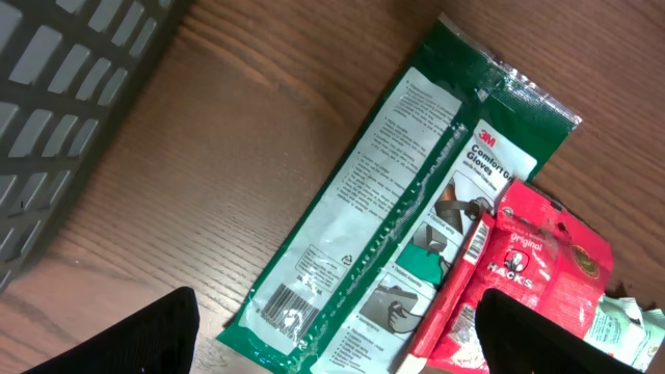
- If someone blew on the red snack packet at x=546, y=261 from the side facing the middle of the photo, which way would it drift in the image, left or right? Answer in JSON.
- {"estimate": "right"}
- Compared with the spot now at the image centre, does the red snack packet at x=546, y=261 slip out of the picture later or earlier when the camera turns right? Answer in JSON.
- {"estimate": "later"}
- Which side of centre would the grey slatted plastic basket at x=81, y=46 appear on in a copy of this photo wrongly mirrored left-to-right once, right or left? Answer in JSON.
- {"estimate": "right"}
